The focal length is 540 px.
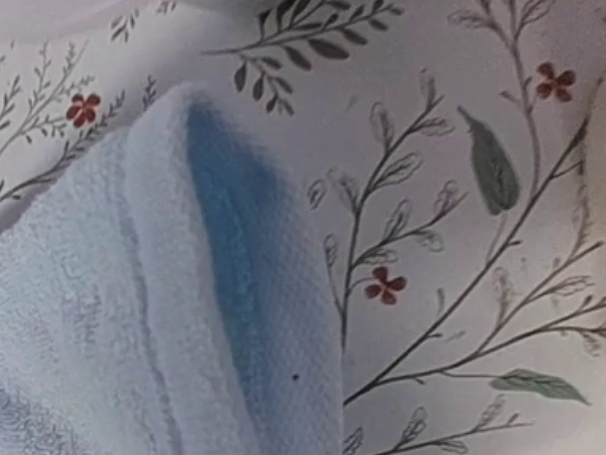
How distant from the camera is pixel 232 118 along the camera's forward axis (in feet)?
0.585

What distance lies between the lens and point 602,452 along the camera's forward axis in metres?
0.153

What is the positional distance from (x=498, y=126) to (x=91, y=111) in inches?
5.63

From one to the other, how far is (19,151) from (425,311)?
0.540 feet

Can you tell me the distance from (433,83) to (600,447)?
0.133 metres

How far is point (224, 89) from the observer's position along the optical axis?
7.06 inches

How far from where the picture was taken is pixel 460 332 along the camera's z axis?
164mm

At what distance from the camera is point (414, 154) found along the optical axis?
0.168 m

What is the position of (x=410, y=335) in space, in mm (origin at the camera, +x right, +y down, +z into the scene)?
(34, 34, 167)

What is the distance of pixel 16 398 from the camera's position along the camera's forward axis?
0.585ft

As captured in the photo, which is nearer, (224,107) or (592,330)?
(592,330)

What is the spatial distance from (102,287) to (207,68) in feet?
0.272

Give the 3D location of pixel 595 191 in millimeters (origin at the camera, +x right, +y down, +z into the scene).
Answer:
(87, -13, 145)

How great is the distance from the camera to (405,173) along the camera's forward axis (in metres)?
0.168

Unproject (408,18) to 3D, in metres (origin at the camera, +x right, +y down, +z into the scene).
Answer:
(0.035, -0.069, 0.168)

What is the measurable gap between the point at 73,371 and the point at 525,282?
0.154 m

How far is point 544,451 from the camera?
15.7 centimetres

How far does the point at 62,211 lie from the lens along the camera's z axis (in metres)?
0.173

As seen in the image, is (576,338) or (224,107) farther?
(224,107)
